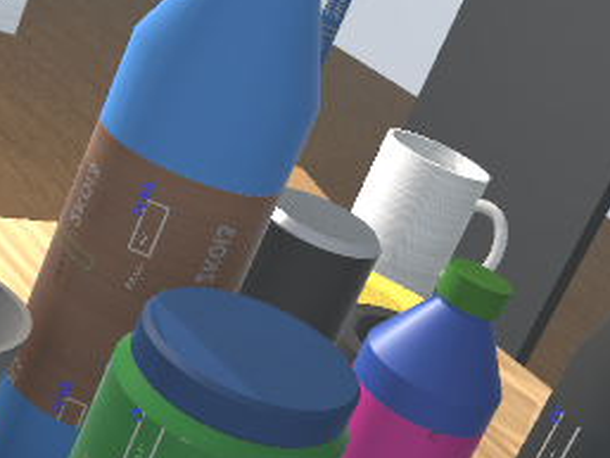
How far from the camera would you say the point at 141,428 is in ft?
1.105

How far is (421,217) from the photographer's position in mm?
783

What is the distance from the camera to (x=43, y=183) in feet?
8.482

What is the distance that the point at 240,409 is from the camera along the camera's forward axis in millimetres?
328

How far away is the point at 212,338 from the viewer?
35.6cm

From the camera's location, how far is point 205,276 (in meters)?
0.400

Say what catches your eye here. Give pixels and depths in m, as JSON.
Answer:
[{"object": "bottle", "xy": [186, 138], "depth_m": 0.376}]

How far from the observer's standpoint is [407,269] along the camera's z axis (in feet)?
2.617
